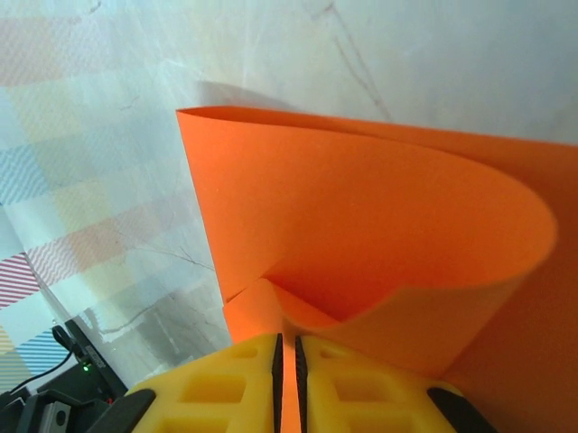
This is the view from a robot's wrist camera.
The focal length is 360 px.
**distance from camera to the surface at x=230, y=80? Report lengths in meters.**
0.072m

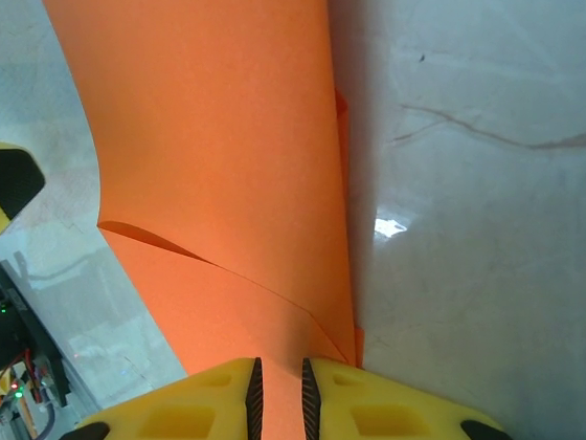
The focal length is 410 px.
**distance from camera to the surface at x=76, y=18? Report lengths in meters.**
0.120m

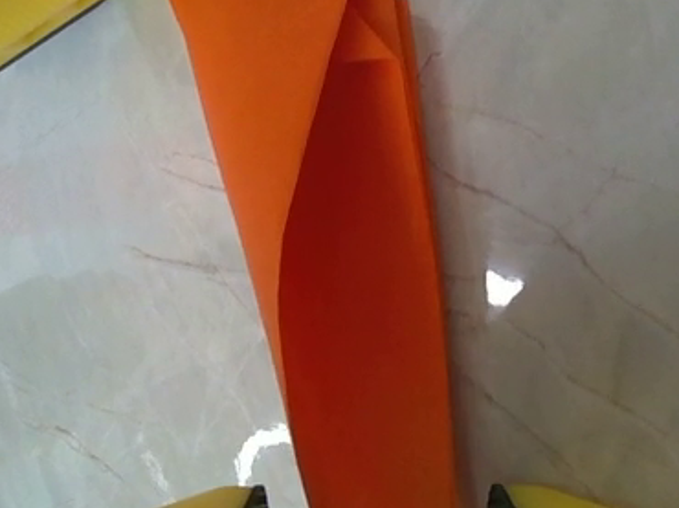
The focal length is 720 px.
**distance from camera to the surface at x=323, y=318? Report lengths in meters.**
0.099m

